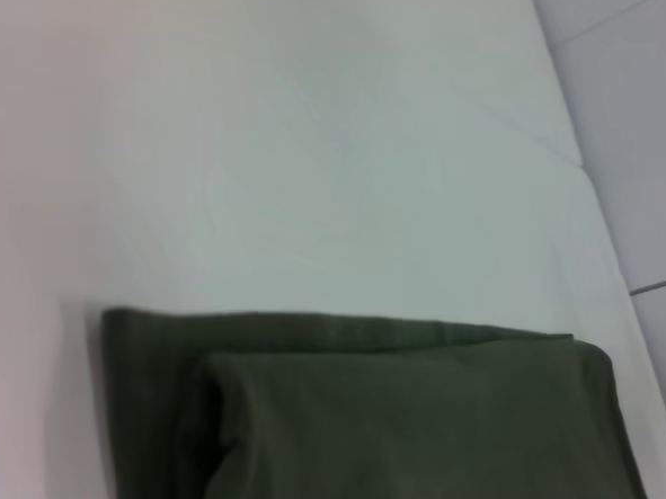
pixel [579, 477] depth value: 545 mm
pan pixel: No pan in this image
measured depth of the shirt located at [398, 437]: 353 mm
